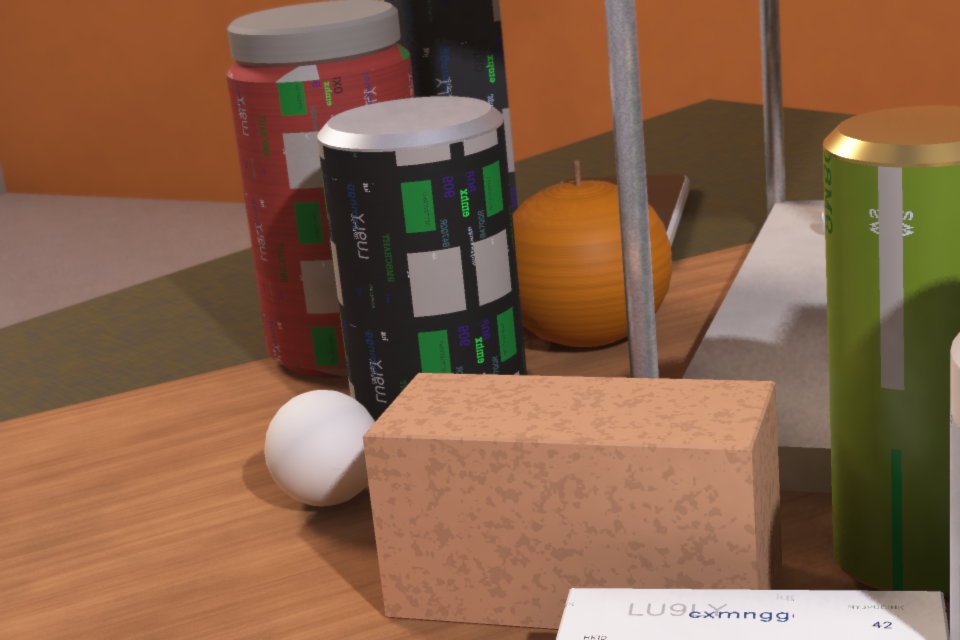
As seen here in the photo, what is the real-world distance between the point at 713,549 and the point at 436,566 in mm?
82

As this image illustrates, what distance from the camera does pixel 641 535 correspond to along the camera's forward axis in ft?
1.491

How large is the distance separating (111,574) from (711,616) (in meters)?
0.213

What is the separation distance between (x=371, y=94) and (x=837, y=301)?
0.253 metres

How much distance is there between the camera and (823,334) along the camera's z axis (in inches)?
24.94

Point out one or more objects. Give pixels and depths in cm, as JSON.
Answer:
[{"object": "box", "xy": [570, 492], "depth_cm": 45.6}]

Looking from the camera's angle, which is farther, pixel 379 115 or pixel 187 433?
pixel 187 433

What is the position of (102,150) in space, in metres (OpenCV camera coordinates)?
(-0.999, -0.449, 4.350)

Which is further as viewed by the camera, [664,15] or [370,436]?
[664,15]

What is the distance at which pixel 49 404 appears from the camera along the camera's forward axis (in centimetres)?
68.9

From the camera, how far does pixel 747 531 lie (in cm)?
44.4

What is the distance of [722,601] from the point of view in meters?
0.426

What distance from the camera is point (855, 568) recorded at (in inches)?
18.72

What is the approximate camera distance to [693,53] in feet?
11.556

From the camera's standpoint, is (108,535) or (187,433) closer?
(108,535)

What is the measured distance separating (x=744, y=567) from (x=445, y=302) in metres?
0.163

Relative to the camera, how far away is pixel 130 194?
4358 mm

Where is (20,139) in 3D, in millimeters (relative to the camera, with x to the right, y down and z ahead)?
(-1249, -491, 4467)
